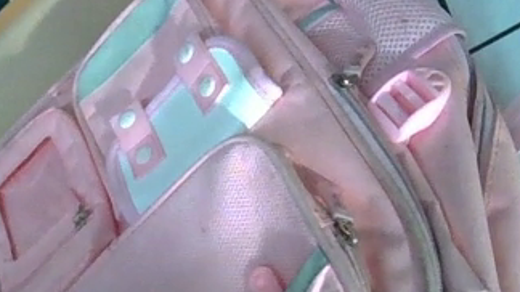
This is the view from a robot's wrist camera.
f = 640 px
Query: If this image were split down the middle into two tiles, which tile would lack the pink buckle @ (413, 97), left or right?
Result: Left.
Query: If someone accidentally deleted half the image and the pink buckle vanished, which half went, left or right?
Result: Right.
